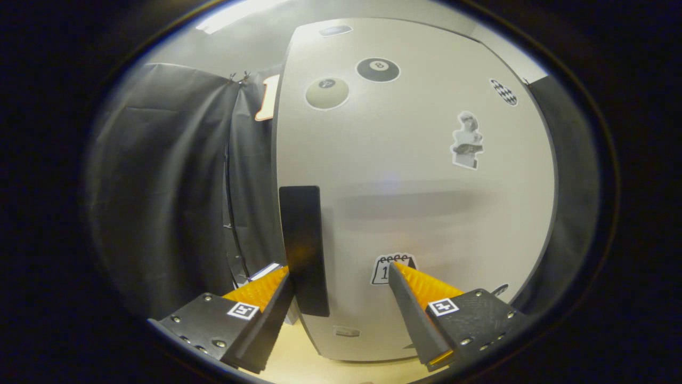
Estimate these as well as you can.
[request] distance the bust at pixel [468, 140] and the pale grey cabinet door at pixel [405, 202]
Answer in millimetres.
[reply] 108
[request] Quick one: depth of pixel [473, 280], in millimetres?
[reply] 151
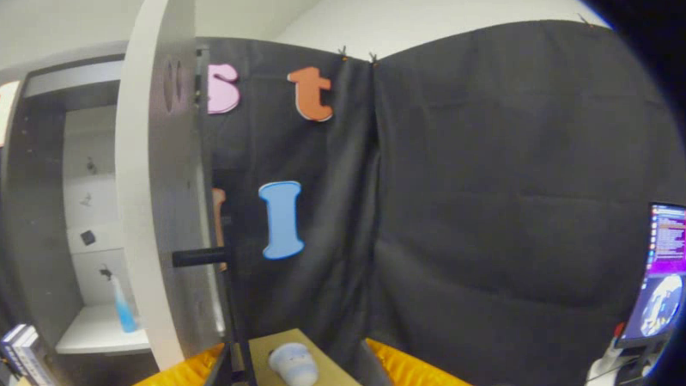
[request] distance pixel [440, 240] and the spray bottle at pixel [123, 308]
Answer in millimetres.
[reply] 1049
[request] Quick one: depth of pixel [519, 259], in millimetres?
[reply] 780
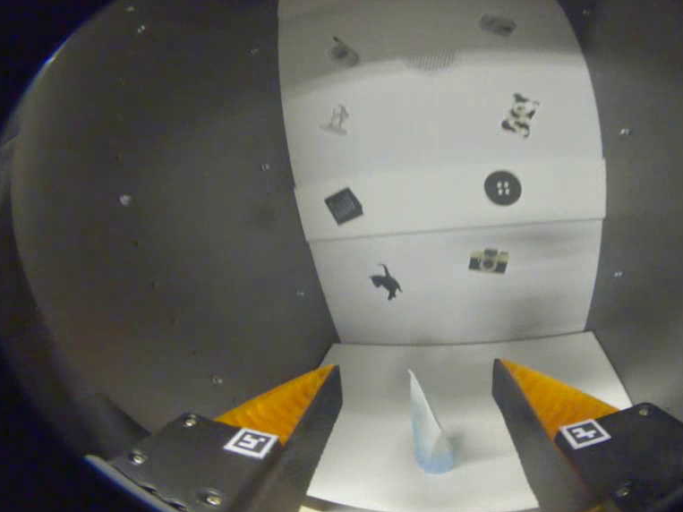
[request] distance the white floor at pixel [552, 359] and the white back wall at pixel [447, 189]
Answer in millimetres.
[reply] 255
[request] Quick one: depth of pixel [183, 284], in millimetres?
[reply] 198
